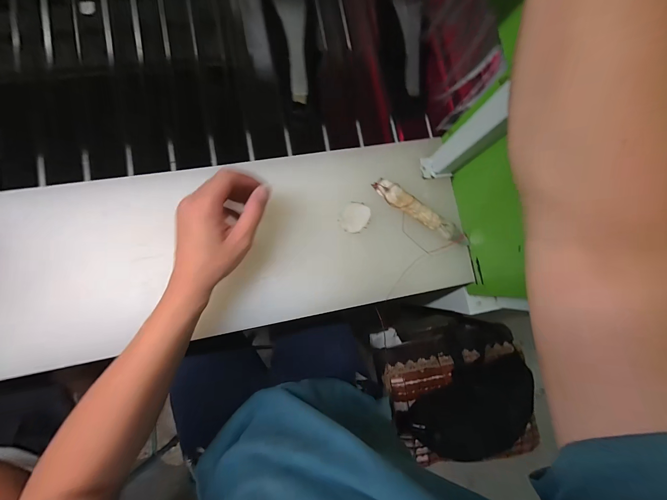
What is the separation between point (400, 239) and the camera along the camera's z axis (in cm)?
42.9

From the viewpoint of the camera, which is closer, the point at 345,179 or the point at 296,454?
the point at 296,454

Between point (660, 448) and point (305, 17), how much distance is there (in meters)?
0.60

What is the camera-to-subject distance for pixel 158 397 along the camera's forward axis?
33.0cm

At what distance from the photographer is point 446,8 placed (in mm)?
415

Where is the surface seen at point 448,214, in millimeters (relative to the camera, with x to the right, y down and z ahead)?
(179, -55, 449)

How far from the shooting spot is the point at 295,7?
0.45m

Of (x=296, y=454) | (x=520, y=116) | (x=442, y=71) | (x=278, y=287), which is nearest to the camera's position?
(x=520, y=116)

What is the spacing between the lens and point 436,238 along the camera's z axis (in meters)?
0.43

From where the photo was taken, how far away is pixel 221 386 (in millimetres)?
632

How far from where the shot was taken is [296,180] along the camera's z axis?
44.2 cm

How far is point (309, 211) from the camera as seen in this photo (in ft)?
1.43

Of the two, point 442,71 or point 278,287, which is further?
point 442,71

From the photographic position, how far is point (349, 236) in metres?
0.43

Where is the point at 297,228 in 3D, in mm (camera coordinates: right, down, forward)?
(-54, -32, 431)

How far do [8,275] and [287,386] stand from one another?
0.39 metres

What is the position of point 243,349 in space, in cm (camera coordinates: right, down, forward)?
(-20.9, 23.2, 67.1)

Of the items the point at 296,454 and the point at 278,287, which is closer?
the point at 296,454

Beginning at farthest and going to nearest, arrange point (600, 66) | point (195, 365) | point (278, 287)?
point (195, 365), point (278, 287), point (600, 66)

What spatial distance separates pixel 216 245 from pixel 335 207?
0.19 m

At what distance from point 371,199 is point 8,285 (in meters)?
0.49

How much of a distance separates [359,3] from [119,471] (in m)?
0.74

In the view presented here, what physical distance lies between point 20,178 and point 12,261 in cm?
15.8
